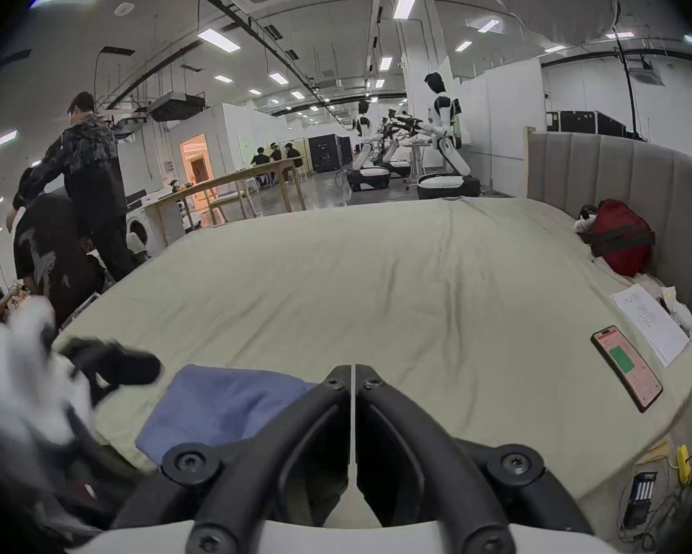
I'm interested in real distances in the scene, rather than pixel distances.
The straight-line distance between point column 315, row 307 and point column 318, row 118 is 8.21 m.
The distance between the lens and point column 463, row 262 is 0.48 m.
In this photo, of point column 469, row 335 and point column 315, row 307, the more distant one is point column 315, row 307.
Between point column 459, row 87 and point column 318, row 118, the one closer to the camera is point column 459, row 87.
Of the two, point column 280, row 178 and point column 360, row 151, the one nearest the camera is point column 280, row 178.
